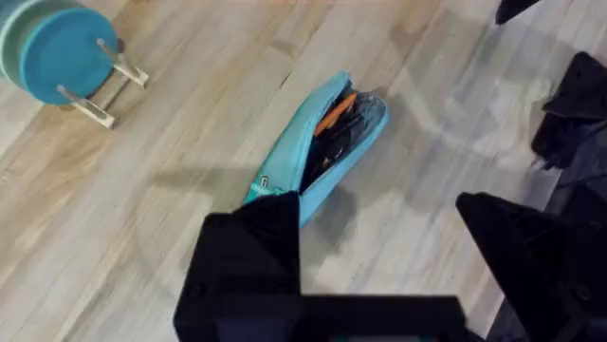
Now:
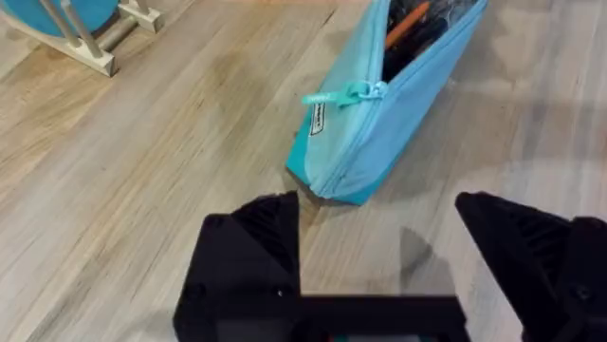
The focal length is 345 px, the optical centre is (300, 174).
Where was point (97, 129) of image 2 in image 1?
[106, 174]
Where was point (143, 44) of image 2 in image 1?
[135, 98]
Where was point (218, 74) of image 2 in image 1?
[195, 131]
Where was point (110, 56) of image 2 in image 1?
[112, 118]
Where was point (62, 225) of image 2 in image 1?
[91, 245]
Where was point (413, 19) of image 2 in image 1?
[341, 109]
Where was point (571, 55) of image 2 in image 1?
[459, 126]
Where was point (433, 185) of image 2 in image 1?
[336, 225]
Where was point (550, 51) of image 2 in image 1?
[445, 122]
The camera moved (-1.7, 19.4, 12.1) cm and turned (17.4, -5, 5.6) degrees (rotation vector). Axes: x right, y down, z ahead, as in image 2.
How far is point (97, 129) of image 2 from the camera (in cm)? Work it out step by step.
Same point in image 1: (106, 174)
Lens distortion: small
Corrected for the turn = (106, 174) rotated by (-17.4, 5, -5.6) degrees = (141, 298)
Parallax in y = 298 - 129 = 169 px
Pixels from centre = 298 - 174 = 124 px
Depth = (focal length · move down - pixels from centre · move ahead) / parallax = (345 · 19.4 - 124 · 12.1) / 169 = (6693 - 1500.4) / 169 = 5192.6 / 169 = 30.7 cm
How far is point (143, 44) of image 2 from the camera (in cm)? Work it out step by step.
Same point in image 1: (135, 98)
Lens distortion: small
Corrected for the turn = (135, 98) rotated by (-17.4, 5, -5.6) degrees = (171, 219)
Parallax in y = 219 - 44 = 175 px
Pixels from centre = 219 - 174 = 45 px
Depth = (focal length · move down - pixels from centre · move ahead) / parallax = (345 · 19.4 - 45 · 12.1) / 175 = (6693 - 544.5) / 175 = 6148.5 / 175 = 35.1 cm
